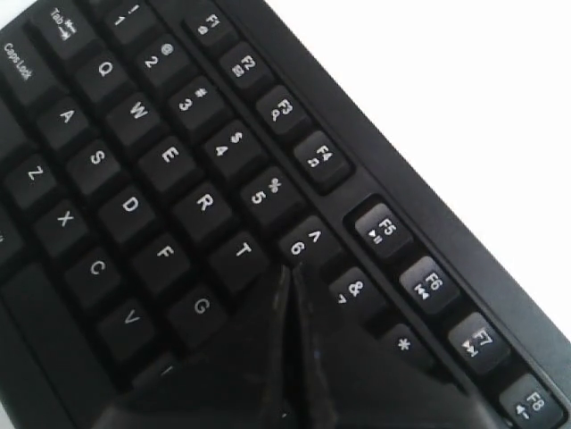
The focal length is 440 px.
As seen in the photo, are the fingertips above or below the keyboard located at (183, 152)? The fingertips appear below the keyboard located at (183, 152) in the photo.
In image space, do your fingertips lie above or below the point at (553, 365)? The fingertips appear above the point at (553, 365) in the photo.
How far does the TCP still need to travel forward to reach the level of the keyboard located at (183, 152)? It's 0.034 m.
